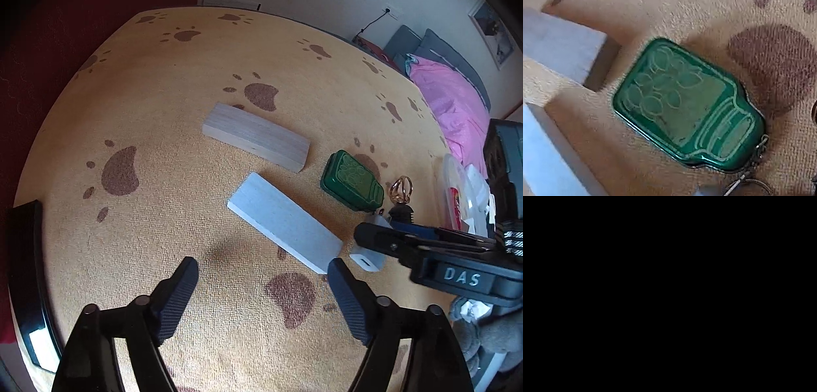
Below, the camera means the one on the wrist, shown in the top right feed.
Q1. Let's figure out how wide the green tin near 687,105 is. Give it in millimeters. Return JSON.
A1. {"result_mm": 41}

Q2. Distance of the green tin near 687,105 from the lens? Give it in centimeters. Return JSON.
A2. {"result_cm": 12.6}

